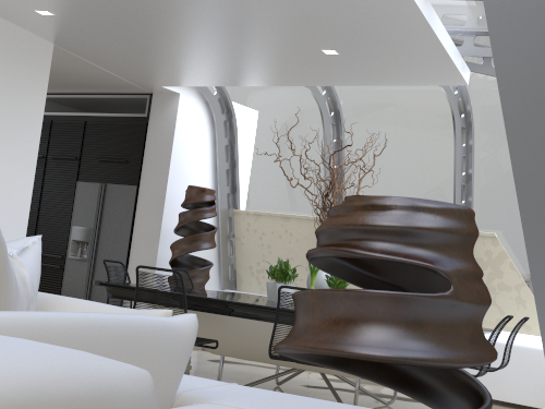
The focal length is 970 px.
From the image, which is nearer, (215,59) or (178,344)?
(178,344)

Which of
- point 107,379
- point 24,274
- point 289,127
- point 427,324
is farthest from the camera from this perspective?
point 289,127

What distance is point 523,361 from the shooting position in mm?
9457

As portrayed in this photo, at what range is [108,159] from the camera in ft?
37.9

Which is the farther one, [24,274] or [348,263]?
[348,263]

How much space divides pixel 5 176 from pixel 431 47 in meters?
3.99

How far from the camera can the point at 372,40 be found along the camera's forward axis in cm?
767

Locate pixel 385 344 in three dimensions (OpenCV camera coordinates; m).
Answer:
(0.31, 0.38, 2.63)

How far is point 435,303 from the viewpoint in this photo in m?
2.66

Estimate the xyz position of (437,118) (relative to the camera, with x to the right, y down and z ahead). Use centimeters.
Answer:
(174, -90, 1025)

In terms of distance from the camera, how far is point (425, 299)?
2.66m

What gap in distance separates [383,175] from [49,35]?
3934 millimetres

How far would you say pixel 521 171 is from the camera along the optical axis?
1.40 feet

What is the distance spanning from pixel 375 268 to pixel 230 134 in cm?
875

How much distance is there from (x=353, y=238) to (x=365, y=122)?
809 cm

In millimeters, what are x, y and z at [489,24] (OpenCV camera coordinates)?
(98, -81, 440)

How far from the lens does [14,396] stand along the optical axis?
751mm

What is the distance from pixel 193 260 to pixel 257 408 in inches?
346

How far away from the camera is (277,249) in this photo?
11.6 meters

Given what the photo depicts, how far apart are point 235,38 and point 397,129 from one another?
296cm

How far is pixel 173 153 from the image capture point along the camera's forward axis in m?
11.1

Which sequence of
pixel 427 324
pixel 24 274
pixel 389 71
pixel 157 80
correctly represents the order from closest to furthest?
pixel 24 274 → pixel 427 324 → pixel 389 71 → pixel 157 80

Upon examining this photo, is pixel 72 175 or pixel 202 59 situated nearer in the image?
pixel 202 59
